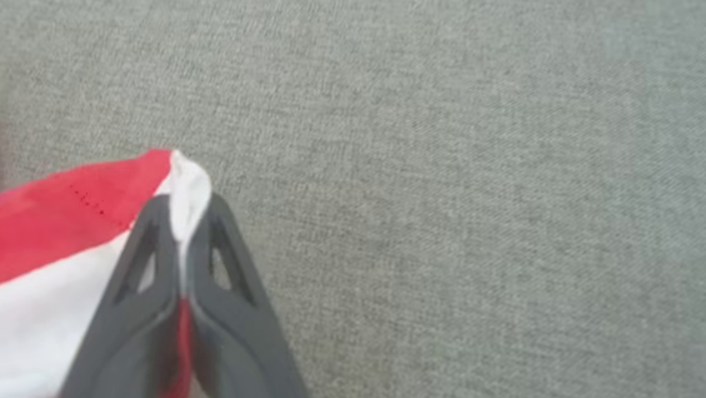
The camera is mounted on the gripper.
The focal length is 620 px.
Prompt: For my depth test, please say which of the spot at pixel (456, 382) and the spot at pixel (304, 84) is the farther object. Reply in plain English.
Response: The farther one is the spot at pixel (304, 84).

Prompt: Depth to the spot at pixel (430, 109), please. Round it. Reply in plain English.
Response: The depth is 7 inches.

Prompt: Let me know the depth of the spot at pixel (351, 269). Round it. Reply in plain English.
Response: Roughly 6 inches from the viewpoint.

